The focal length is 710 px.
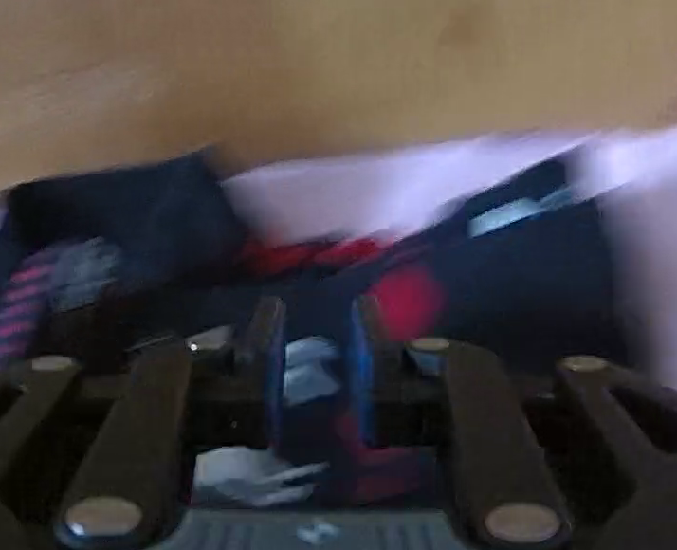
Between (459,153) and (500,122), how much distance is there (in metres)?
0.03

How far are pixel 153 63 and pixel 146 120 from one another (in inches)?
1.37

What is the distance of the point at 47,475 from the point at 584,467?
0.201ft

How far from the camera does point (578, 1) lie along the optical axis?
25.9 cm

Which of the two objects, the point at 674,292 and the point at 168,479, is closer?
the point at 168,479

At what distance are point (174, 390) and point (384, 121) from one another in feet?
0.83

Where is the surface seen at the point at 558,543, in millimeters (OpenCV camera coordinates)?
(20, 25, 59)

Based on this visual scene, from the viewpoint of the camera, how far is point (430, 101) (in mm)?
307

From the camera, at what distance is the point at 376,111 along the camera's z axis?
31.8 centimetres

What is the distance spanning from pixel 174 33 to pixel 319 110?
8.1cm

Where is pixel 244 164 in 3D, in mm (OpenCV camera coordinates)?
(-49, -56, 357)

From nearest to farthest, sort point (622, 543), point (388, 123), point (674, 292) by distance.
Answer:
1. point (622, 543)
2. point (674, 292)
3. point (388, 123)

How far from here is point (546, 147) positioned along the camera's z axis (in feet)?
0.98

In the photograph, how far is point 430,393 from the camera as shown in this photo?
9.6 cm

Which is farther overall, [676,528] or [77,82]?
[77,82]

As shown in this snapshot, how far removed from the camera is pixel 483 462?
71 millimetres

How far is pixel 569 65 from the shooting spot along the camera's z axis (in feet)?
0.91

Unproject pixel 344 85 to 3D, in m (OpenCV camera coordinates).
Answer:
(0.003, -0.086, 0.315)

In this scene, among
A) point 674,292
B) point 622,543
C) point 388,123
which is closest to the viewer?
point 622,543

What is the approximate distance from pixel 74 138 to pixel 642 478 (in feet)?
1.23

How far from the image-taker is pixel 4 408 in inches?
3.17

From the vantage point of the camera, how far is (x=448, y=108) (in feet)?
1.01
